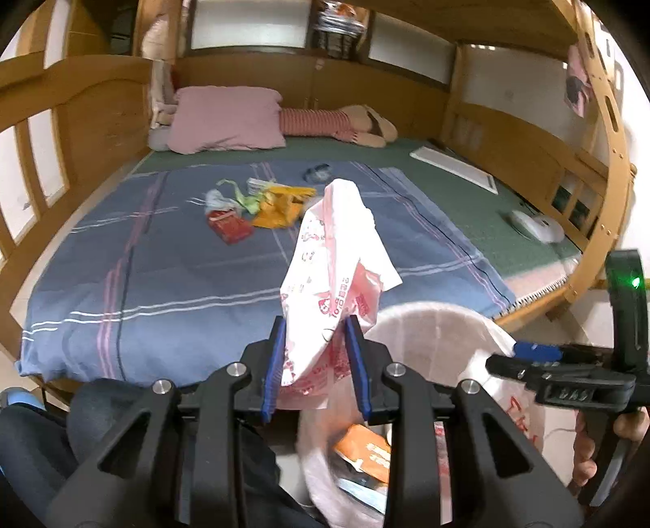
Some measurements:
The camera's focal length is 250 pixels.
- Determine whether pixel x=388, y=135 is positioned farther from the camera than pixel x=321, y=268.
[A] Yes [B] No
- A
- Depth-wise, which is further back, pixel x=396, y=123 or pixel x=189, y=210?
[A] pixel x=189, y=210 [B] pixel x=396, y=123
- B
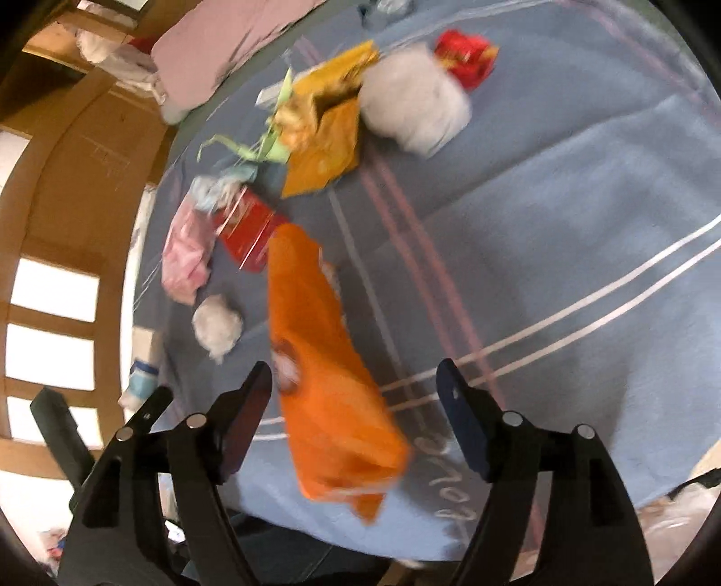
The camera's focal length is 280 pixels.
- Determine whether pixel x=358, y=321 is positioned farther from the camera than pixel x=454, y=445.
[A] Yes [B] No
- A
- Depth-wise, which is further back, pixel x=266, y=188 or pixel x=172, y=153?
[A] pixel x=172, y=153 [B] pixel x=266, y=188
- A
